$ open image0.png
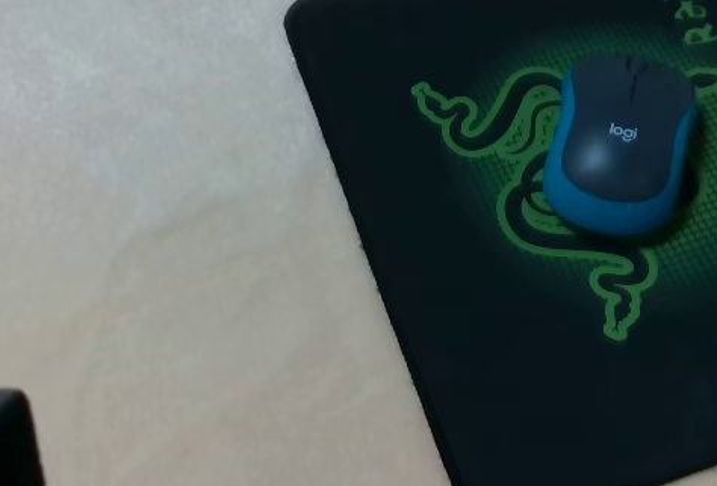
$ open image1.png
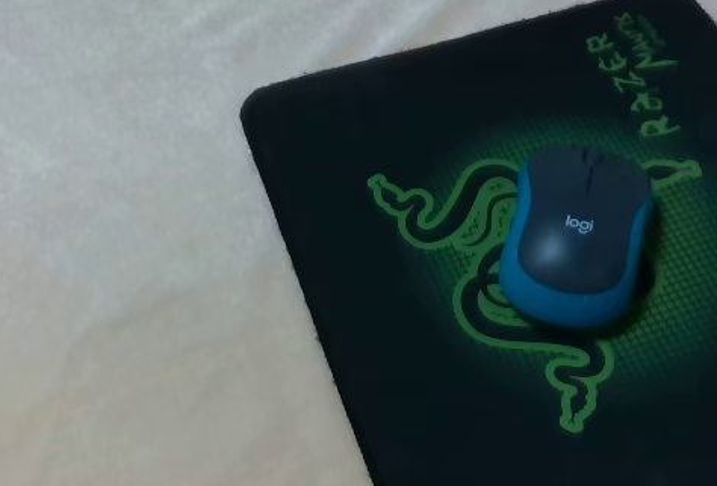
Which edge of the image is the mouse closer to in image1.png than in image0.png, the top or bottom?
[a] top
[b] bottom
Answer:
b
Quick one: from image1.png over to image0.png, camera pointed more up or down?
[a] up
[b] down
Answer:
b
